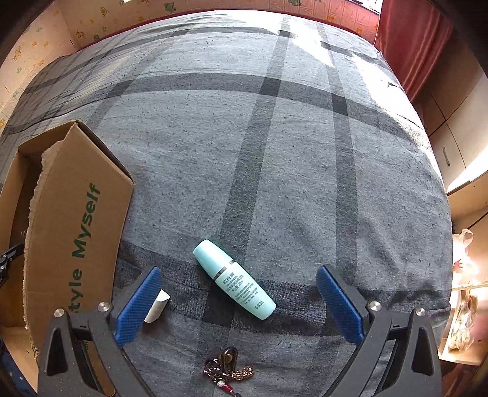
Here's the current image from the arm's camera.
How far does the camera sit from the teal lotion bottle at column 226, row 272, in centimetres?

Roughly 15cm from the viewpoint.

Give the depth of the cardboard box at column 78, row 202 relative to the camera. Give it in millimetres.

Roughly 110mm.

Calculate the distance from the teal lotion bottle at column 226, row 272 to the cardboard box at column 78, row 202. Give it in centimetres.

Just about 14cm.

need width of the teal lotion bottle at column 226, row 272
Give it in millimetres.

25mm, roughly.

